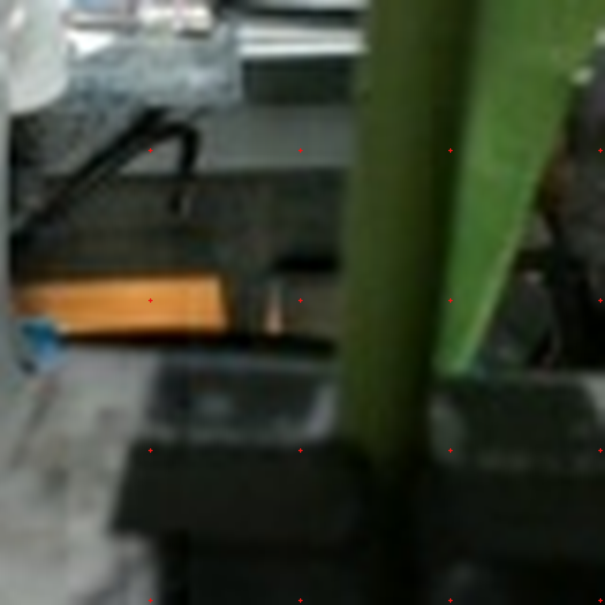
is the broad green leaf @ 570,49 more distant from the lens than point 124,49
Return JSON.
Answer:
{"value": false}
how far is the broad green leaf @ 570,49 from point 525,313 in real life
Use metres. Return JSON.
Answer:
{"value_m": 1.95}
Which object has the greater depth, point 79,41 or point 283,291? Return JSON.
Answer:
{"value": "point 283,291"}
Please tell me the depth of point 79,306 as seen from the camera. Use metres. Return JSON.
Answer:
{"value_m": 2.25}
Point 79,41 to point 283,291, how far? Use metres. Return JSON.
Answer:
{"value_m": 1.66}
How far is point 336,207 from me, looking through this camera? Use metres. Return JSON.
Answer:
{"value_m": 2.08}
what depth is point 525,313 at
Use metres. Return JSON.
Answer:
{"value_m": 2.00}
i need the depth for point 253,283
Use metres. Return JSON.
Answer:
{"value_m": 2.22}
